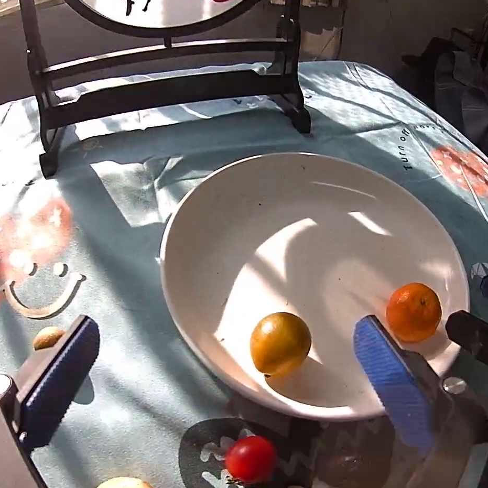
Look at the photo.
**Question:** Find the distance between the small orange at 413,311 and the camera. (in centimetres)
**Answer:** 19.8 centimetres

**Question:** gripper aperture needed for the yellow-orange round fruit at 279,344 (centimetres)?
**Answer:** 3.8 centimetres

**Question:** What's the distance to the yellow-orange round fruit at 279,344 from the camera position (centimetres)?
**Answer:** 18.2 centimetres

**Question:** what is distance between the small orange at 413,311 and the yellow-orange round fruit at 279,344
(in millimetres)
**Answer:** 105 millimetres

